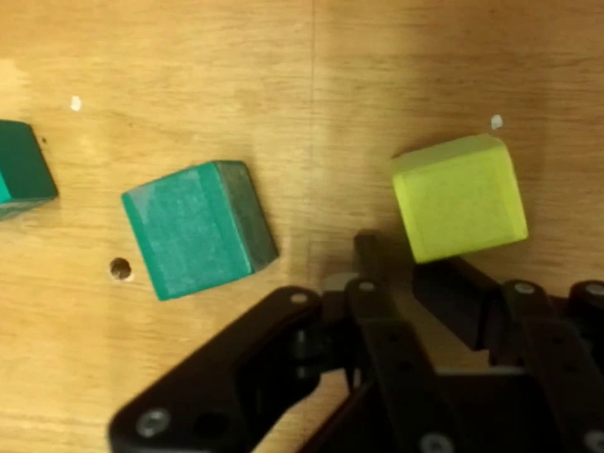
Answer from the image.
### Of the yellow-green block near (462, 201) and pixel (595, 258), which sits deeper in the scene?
pixel (595, 258)

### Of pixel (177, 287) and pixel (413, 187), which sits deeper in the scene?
pixel (177, 287)

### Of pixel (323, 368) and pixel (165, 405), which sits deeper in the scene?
pixel (323, 368)

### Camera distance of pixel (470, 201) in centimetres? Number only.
13.3

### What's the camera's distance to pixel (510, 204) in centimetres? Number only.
13.0

